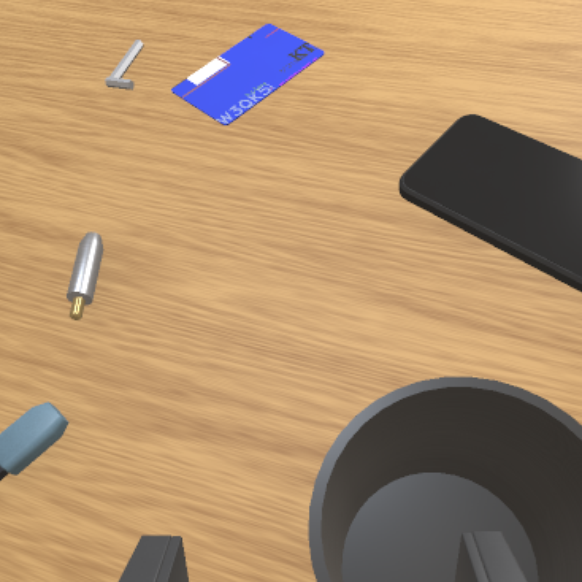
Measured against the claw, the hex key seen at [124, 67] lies left.
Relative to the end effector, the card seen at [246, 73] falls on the left.
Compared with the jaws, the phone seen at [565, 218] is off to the right.
